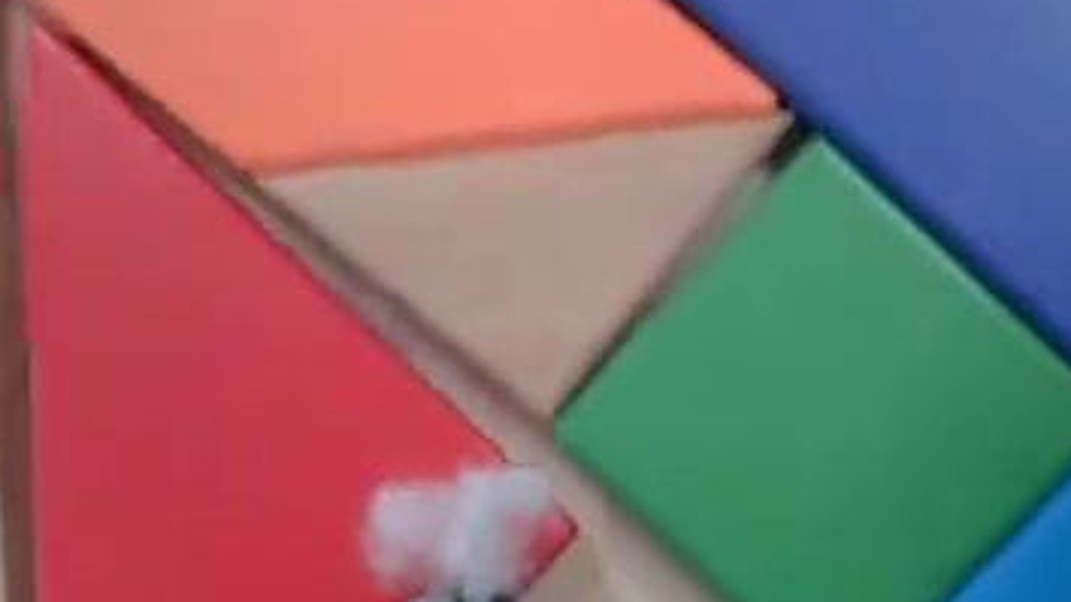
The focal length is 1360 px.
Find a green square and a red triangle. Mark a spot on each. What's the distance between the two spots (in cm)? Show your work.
Green square: pixel (827, 425), depth ≈ 12.1 cm
Red triangle: pixel (195, 485), depth ≈ 12.8 cm
Gap in the image plane ≈ 5.8 cm
Depth gap = 12.8 - 12.1 = 0.7 cm
Total distance = sqrt(gap in the image plane^2 + depth gap^2) = sqrt(5.8^2 + 0.7^2) = 5.8 cm
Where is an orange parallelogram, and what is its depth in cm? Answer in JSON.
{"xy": [376, 1], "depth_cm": 12.1}
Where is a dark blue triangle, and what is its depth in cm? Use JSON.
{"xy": [918, 1], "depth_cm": 11.5}
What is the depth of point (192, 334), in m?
0.126
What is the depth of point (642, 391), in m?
0.122
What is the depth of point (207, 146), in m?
0.127
